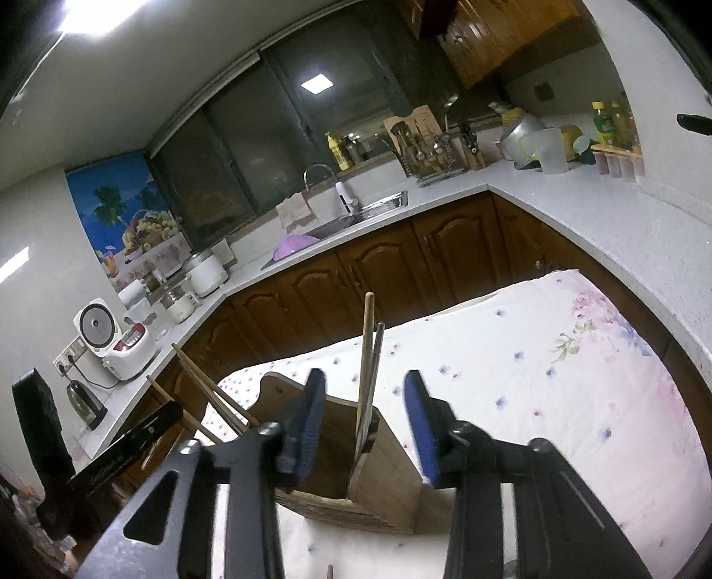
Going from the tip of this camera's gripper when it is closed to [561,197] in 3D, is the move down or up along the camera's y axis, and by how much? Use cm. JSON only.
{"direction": "up", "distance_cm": 31.6}

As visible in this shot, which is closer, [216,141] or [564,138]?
[564,138]

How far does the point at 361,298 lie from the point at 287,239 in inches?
22.39

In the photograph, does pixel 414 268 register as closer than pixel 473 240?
No

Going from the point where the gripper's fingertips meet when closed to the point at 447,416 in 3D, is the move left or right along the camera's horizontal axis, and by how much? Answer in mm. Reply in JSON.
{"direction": "right", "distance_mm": 28}

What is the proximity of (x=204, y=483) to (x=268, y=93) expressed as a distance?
7.050 ft

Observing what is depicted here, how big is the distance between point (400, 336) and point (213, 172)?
2.108 meters

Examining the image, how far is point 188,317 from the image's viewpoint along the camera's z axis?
1366mm

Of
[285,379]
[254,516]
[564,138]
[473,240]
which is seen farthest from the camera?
[473,240]

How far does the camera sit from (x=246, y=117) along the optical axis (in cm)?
152.5

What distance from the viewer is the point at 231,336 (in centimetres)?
138.9

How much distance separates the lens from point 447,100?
1275mm

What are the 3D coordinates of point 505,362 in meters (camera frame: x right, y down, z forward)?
(0.189, 0.074, 0.320)

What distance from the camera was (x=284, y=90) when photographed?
1402 mm

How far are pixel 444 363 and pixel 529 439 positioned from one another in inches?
6.77

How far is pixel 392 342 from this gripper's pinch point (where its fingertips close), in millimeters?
330

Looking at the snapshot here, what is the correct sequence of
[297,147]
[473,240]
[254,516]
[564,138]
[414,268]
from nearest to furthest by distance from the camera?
[254,516], [564,138], [473,240], [414,268], [297,147]

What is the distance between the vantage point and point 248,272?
1550 mm

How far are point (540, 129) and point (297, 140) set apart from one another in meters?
1.491

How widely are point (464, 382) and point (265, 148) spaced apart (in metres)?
1.972

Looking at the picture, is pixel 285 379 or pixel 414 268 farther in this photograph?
pixel 414 268

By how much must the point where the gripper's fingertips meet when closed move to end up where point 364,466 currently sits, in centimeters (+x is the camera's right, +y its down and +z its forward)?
(0.0, 6.5, 2.2)

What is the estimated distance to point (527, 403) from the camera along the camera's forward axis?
0.256 meters

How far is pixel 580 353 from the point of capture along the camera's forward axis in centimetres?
25.8

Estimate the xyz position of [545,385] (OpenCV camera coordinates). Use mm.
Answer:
(215, 93, 259)

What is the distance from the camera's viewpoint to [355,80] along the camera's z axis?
132.5 centimetres

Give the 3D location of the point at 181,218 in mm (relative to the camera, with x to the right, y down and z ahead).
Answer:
(-1568, -754, 1921)
